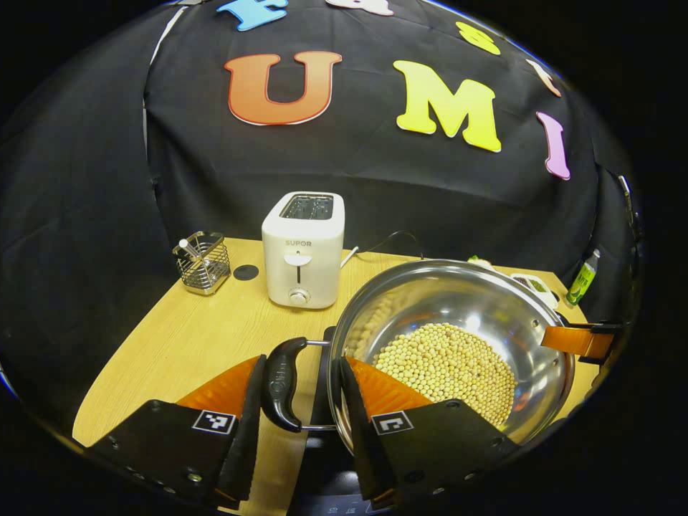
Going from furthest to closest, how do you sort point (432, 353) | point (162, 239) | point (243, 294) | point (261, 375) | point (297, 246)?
point (162, 239), point (243, 294), point (297, 246), point (432, 353), point (261, 375)

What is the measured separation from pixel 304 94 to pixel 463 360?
0.663m

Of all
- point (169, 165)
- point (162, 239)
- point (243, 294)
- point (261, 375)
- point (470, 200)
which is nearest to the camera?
point (261, 375)

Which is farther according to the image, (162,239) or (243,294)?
(162,239)

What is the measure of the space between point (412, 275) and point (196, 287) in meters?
0.339

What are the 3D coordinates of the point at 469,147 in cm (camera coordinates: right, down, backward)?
(38.4, -36.3, -53.2)

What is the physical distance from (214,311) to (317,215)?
241 millimetres

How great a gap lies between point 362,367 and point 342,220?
0.259 m

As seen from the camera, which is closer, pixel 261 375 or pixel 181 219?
pixel 261 375

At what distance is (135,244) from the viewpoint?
43.5 cm

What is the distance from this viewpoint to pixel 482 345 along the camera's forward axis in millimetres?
226

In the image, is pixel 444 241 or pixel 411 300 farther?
pixel 444 241

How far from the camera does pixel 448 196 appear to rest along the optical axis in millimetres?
603

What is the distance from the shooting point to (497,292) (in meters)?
0.241

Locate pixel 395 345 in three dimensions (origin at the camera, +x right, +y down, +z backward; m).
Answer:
(0.057, 0.104, -0.222)

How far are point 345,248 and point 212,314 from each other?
432 millimetres

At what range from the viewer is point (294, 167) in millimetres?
534

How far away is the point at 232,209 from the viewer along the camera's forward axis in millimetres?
563

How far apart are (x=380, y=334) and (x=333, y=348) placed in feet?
0.315

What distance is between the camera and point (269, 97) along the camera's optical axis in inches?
16.43

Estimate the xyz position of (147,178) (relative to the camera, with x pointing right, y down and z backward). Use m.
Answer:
(-0.527, -0.258, -0.421)

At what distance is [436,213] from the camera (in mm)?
625

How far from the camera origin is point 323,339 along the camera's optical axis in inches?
11.40
